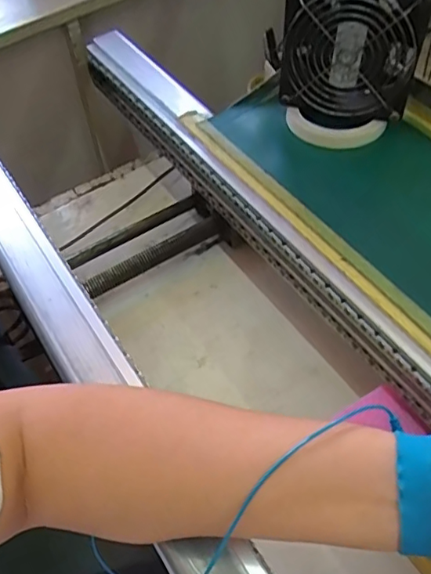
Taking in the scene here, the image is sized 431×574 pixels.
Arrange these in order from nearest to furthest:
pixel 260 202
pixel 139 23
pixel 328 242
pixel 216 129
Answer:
pixel 328 242 < pixel 260 202 < pixel 216 129 < pixel 139 23

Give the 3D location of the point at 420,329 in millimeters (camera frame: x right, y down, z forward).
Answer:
(156, 33, 419)

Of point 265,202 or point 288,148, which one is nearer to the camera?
point 265,202

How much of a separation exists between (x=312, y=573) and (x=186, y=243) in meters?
0.34

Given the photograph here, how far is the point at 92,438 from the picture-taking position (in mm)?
286

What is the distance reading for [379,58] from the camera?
1.682ft

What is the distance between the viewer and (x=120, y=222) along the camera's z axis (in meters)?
0.65

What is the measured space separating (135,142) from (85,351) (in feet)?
1.90

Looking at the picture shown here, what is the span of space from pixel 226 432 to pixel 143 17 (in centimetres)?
74.1

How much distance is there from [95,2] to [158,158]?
248mm

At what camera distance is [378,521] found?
0.866ft

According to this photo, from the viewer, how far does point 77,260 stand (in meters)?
0.57

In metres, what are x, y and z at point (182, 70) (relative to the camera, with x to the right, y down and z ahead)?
(-0.056, -0.368, 0.946)

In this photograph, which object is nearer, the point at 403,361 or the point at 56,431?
the point at 56,431

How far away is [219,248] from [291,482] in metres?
0.37

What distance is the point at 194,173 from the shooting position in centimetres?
57.6

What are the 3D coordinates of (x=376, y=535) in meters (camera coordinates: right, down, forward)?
(0.080, 0.123, 0.265)

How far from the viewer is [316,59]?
527 mm

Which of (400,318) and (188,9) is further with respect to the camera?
(188,9)

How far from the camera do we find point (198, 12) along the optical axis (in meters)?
0.89

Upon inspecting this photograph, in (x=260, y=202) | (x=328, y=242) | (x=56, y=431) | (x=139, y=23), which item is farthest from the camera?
(x=139, y=23)

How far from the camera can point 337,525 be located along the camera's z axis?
0.27 meters

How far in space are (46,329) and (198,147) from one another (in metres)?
0.25
